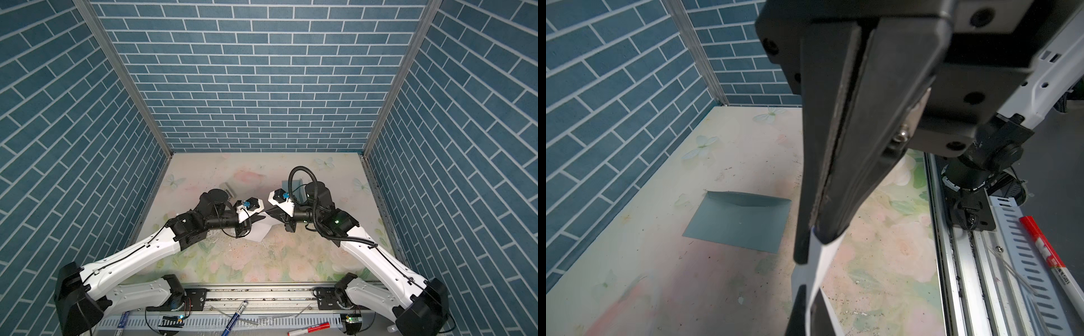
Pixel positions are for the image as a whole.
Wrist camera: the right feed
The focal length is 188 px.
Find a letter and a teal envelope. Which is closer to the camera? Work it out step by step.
Letter: pixel (821, 261), depth ≈ 6.9 cm
Teal envelope: pixel (738, 221), depth ≈ 41.1 cm
Depths: 6.9 < 41.1
Answer: letter
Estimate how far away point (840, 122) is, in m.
0.064
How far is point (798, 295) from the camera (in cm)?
8.4
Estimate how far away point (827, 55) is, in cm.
6.3
